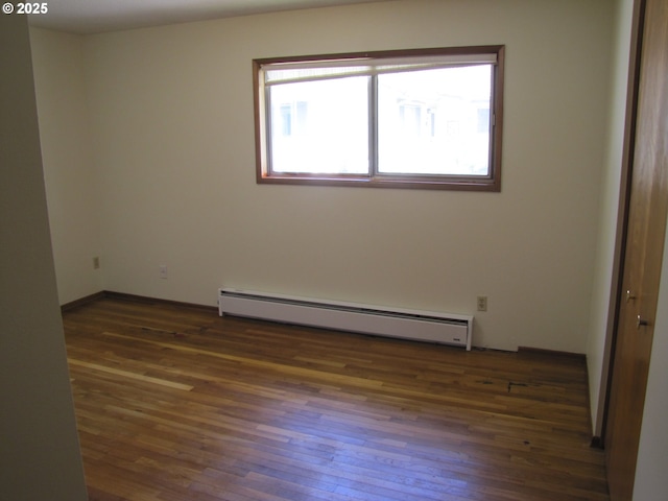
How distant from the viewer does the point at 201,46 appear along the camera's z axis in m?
4.34

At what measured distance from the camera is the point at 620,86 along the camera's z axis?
8.55 ft

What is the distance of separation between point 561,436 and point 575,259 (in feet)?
4.26

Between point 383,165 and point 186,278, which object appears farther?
point 186,278

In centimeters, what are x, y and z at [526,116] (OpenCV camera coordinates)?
(129, -90, 349)

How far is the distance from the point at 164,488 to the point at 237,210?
101 inches

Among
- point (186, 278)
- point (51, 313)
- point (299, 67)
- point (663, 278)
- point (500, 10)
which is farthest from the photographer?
point (186, 278)

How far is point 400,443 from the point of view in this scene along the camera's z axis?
2.71 metres

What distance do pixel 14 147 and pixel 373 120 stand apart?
10.3ft

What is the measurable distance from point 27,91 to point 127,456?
6.84 ft

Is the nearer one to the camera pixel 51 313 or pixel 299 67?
pixel 51 313

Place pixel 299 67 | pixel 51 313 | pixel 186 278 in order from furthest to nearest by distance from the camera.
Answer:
pixel 186 278
pixel 299 67
pixel 51 313

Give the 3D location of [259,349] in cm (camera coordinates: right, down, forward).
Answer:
(-57, 75, 395)

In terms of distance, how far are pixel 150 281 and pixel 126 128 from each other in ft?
4.77

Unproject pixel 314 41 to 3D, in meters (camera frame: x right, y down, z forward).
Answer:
(-0.15, -1.59, 3.96)

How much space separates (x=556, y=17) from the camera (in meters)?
3.32

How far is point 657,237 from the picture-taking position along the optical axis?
64.6 inches

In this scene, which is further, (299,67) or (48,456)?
(299,67)

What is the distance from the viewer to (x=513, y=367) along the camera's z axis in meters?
3.56

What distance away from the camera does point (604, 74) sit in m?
3.28

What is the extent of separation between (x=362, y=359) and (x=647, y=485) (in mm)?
2387

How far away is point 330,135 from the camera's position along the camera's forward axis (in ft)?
13.7

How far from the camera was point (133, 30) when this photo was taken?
460 cm
